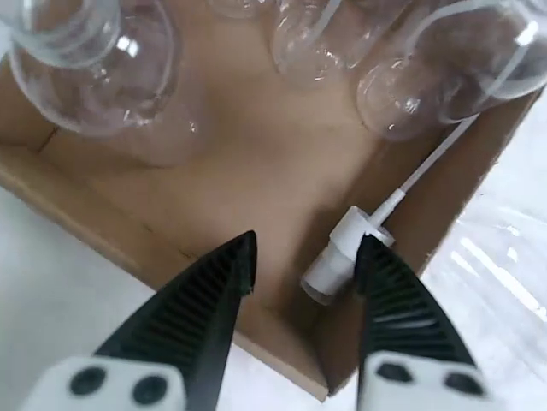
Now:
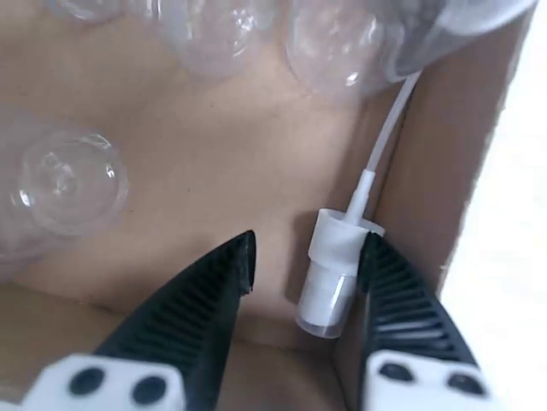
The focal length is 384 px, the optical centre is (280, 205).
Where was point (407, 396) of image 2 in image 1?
on the gripper
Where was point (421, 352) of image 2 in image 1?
on the gripper
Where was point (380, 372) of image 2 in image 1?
on the gripper
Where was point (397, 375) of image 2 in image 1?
on the gripper
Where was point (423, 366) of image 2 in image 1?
on the gripper
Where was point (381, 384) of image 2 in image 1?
on the gripper
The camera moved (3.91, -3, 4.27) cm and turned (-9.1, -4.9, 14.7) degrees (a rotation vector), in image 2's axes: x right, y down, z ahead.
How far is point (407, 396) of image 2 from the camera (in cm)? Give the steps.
Match in image 1: it moves with the camera, so can't triangulate
Estimated depth ≈ 7.2 cm
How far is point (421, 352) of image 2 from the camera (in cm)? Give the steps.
Match in image 1: it moves with the camera, so can't triangulate
Estimated depth ≈ 8.6 cm
